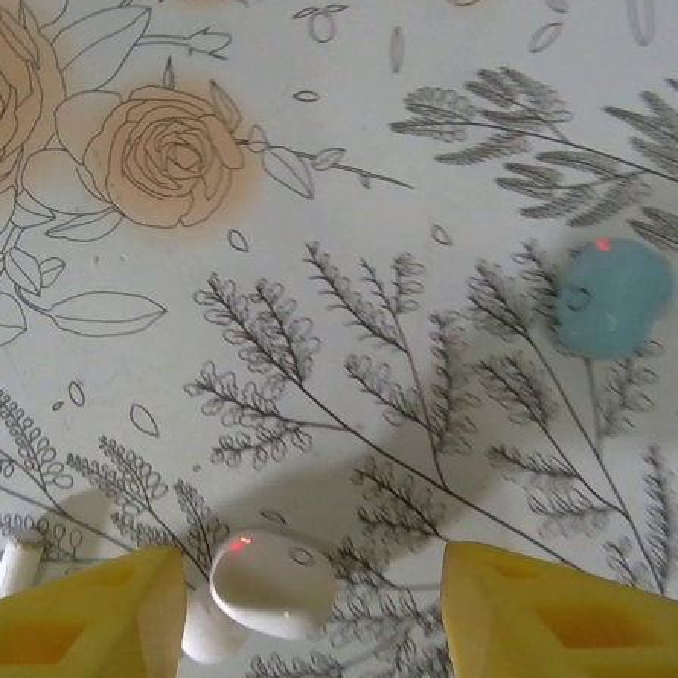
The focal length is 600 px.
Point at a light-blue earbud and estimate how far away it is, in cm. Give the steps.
Position in the image: (610, 297)
Opposite edges: (578, 354), (642, 243)
Span in the image = sqrt((642 - 578)**2 + (354 - 243)**2) = 128 px
Real span ~ 2.1 cm
Distance from the camera = focal length * real span / span in the image = 600 * 2.1 / 128 = 9.8 cm
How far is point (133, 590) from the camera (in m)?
0.076
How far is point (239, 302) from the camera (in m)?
0.109
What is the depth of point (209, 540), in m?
0.108
